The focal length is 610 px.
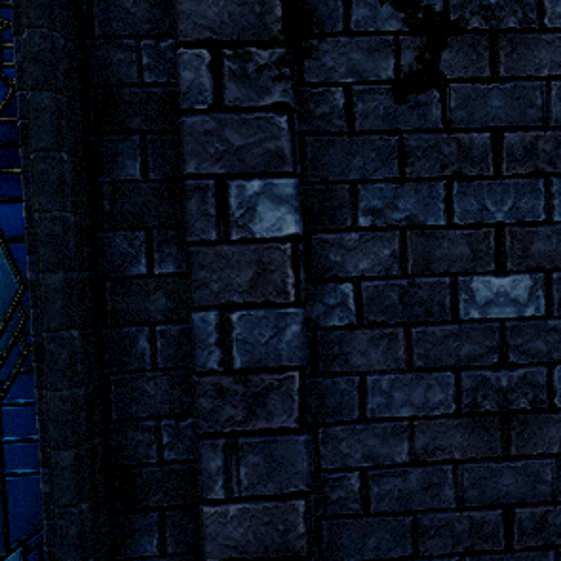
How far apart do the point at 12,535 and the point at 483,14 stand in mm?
2974

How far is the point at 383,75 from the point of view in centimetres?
236

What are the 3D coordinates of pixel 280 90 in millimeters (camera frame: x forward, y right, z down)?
(2294, 10, -703)

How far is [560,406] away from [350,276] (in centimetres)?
99

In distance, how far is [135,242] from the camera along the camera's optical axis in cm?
237

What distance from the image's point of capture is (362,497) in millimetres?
2361

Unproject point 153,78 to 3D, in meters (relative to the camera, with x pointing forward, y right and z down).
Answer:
(2.37, -0.47, -0.75)

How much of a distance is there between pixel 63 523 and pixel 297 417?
88 centimetres

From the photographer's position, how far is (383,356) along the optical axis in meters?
2.36

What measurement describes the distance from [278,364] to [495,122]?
126 centimetres

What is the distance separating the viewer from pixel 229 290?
2.30 m

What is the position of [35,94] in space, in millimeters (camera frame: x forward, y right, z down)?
(2093, -794, -608)

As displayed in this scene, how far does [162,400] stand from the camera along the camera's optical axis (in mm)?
2369

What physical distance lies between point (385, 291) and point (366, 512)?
2.88 ft

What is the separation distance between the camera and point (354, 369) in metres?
2.36

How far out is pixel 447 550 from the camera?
236cm

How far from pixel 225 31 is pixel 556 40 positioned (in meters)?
1.28

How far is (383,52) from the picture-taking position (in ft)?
7.73
